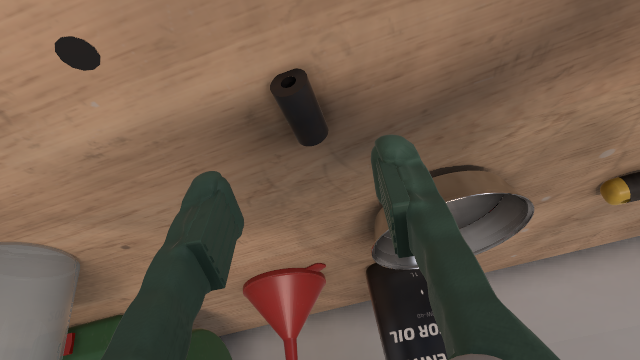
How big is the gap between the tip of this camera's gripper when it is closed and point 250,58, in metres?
0.087

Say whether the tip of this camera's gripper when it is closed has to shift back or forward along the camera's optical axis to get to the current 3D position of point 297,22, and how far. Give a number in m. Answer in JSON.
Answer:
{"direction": "forward", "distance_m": 0.032}

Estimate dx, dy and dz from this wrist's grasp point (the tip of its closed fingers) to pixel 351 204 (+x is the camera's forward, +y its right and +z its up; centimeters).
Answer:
(18.6, 3.7, -2.0)

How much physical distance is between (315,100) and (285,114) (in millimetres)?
19

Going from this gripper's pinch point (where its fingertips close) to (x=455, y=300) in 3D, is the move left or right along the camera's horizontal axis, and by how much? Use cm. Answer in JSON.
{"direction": "right", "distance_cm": 3.4}

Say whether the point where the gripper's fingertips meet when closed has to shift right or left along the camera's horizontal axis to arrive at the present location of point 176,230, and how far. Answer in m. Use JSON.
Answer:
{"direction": "left", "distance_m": 0.041}

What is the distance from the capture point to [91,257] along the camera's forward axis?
0.327 meters

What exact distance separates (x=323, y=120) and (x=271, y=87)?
0.039 metres

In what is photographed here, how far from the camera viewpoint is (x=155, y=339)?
7.8cm

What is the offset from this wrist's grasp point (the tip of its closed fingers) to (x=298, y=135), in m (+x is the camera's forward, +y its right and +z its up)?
(0.072, -0.007, 0.030)

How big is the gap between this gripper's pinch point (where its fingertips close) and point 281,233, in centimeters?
22.1

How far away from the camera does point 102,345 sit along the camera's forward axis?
438mm

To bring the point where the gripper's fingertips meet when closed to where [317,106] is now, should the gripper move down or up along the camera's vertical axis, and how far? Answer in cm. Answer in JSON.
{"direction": "up", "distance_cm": 4.6}

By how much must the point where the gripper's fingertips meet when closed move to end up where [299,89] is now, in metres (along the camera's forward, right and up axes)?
(0.043, -0.004, 0.051)

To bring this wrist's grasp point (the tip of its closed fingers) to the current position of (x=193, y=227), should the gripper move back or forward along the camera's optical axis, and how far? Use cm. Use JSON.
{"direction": "back", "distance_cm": 2.7}

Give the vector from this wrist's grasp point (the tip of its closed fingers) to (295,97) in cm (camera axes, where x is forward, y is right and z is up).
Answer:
(4.5, -0.7, 4.7)

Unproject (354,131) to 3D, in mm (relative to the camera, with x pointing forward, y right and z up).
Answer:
(239, 25, 34)

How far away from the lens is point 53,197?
24.7 centimetres

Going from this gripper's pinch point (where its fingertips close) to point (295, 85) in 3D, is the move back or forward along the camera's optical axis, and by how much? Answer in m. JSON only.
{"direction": "forward", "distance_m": 0.046}

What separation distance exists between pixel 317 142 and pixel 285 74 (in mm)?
46
